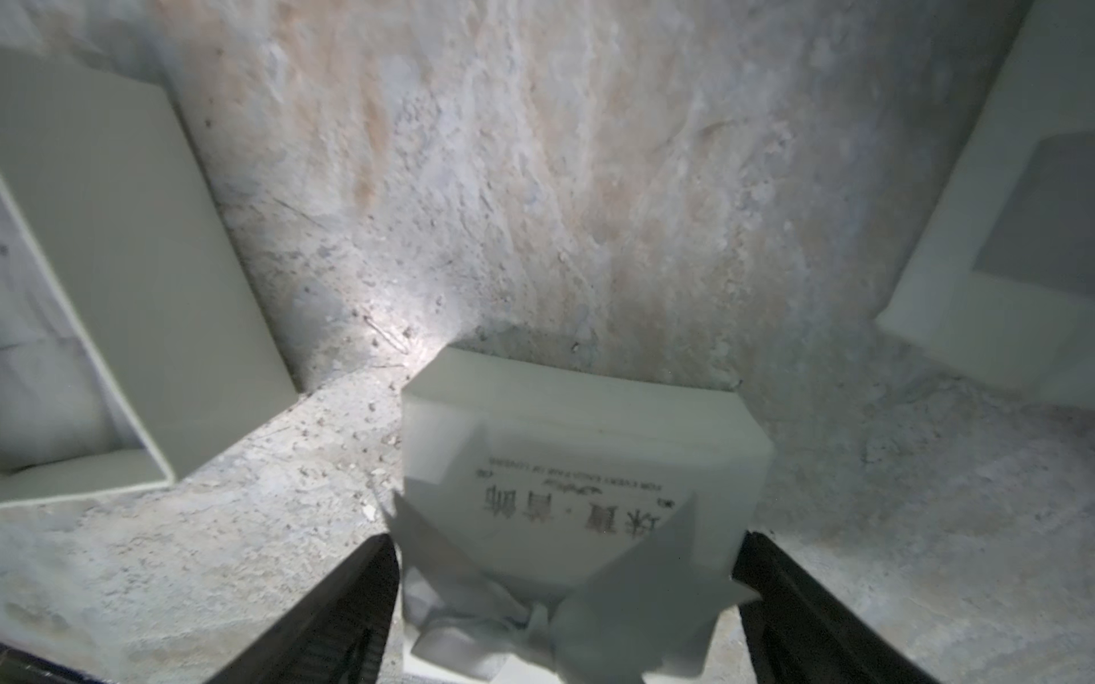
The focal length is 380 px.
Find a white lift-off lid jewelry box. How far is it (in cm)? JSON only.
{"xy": [553, 461], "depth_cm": 7.5}
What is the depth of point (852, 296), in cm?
8.8
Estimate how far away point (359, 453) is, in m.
0.108
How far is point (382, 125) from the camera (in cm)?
8.4
